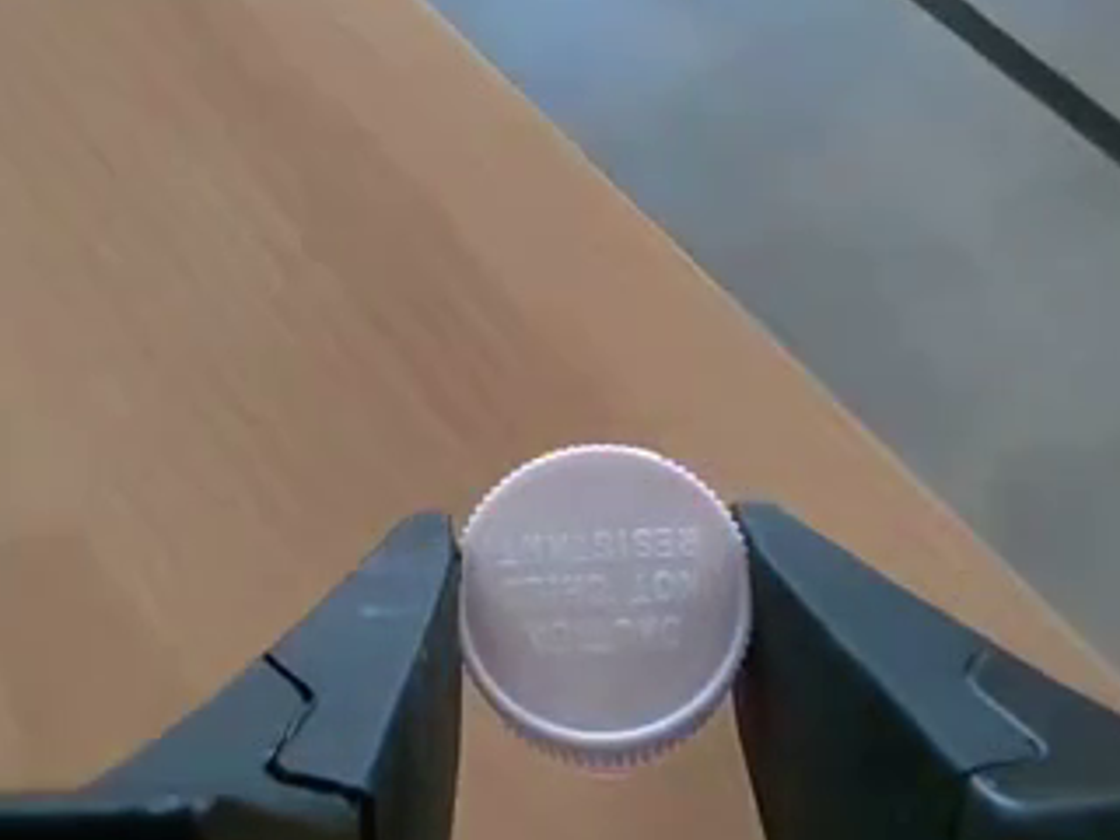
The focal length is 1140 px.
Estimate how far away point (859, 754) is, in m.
0.073
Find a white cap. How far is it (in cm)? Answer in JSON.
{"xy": [603, 558], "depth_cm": 10.0}
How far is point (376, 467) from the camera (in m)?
0.191
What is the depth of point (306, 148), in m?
0.222
